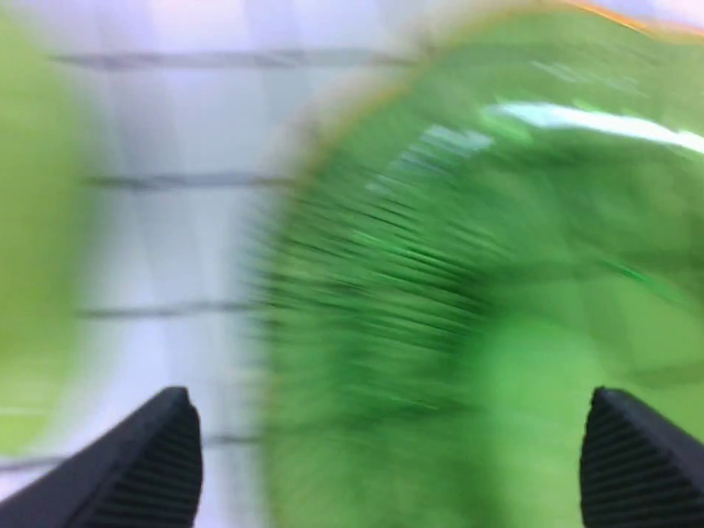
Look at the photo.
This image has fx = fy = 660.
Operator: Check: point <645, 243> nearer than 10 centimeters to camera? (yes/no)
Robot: no
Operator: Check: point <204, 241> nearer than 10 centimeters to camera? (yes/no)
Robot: no
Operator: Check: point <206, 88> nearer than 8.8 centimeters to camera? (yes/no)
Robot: no
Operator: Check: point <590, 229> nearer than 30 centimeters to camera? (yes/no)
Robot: yes
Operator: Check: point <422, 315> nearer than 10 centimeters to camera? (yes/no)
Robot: no
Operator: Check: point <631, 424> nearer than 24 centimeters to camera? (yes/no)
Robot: yes
